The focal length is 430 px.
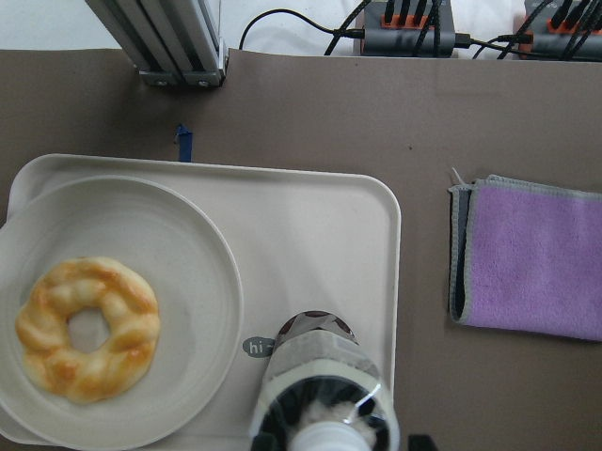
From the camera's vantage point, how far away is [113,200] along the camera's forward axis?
33.6 cm

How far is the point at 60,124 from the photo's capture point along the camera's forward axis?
35.6cm

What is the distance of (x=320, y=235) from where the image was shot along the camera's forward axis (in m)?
0.351

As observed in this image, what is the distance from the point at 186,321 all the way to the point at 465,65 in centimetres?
31.2

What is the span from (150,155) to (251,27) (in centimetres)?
20.8

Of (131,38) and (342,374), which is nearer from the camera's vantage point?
(342,374)

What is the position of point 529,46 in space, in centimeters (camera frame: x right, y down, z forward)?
(23.6, -18.5, 45.1)

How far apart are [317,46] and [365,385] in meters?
0.384

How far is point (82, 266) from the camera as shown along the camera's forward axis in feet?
1.036

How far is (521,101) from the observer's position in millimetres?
366

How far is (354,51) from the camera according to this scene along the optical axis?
18.26 inches

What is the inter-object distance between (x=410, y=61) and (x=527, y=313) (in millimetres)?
223

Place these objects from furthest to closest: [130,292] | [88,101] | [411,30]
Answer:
[411,30]
[88,101]
[130,292]

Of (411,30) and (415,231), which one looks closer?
(415,231)

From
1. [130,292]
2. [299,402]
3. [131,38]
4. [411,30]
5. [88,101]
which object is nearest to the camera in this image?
[299,402]

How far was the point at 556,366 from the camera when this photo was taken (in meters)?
0.347

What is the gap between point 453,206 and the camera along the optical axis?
355 millimetres

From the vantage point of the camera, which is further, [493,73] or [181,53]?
[493,73]

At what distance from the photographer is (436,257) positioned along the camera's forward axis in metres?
0.353

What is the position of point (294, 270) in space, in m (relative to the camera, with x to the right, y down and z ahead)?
(-0.006, 0.037, 0.348)

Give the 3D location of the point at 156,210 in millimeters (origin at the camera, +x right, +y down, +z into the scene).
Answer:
(-113, -10, 338)

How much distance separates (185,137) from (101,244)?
0.108 m

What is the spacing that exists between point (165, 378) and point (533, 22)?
19.30 inches
